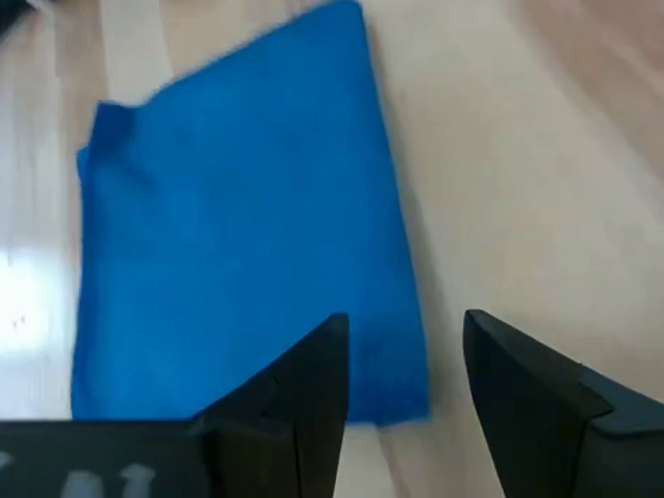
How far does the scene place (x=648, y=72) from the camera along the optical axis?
113mm

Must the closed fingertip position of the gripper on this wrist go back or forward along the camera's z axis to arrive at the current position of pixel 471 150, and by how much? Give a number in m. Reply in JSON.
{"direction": "forward", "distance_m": 0.024}

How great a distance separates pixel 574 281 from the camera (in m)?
0.11

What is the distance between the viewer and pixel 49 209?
243 millimetres

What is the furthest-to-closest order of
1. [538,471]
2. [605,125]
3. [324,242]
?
[324,242], [605,125], [538,471]

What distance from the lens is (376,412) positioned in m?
0.12

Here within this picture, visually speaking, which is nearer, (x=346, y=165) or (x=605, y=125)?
(x=605, y=125)

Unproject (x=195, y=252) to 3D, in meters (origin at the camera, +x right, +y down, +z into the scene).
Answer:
(-0.051, 0.001, 0.172)

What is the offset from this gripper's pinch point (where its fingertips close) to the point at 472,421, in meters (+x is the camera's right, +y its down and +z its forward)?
(0.018, 0.023, 0.002)

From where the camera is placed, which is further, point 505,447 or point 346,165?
point 346,165

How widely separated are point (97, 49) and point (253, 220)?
0.19 metres

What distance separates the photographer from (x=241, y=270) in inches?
6.26

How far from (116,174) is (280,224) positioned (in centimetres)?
9.6

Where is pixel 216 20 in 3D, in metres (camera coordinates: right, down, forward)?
(-0.055, -0.110, 0.219)

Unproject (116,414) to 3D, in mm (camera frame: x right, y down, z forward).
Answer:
(-78, 60, 167)

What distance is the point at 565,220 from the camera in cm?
11.3

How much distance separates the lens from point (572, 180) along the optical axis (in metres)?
0.12

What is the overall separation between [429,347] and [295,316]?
0.04m

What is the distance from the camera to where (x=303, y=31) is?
0.17 metres

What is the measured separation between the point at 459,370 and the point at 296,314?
0.05 metres

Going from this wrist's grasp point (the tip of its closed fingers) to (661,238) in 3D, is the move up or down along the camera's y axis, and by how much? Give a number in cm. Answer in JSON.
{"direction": "up", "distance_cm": 2.3}

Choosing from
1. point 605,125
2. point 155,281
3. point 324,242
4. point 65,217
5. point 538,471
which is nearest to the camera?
point 538,471

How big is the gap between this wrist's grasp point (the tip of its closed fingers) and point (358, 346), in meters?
0.02

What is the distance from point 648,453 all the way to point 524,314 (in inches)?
2.75

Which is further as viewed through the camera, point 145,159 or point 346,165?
point 145,159

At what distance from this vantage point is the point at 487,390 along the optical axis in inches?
3.40

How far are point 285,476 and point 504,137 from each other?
4.37 inches
